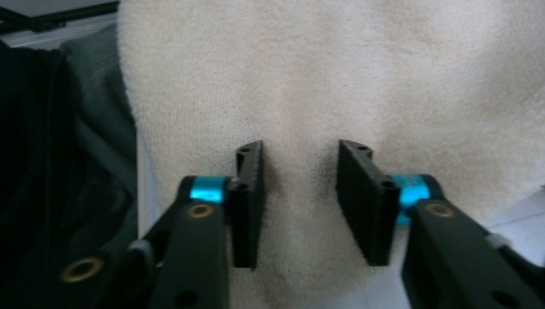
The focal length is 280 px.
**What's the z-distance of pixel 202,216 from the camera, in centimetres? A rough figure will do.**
It's roughly 7 cm from the lens.

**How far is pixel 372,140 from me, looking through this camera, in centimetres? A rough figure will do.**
It's 13 cm away.

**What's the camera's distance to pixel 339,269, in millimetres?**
Looks like 104 mm.

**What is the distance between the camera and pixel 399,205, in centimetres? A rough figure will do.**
Depth: 7 cm.

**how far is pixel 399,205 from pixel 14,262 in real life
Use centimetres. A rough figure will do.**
Just about 21 cm.

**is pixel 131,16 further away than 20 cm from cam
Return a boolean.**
false

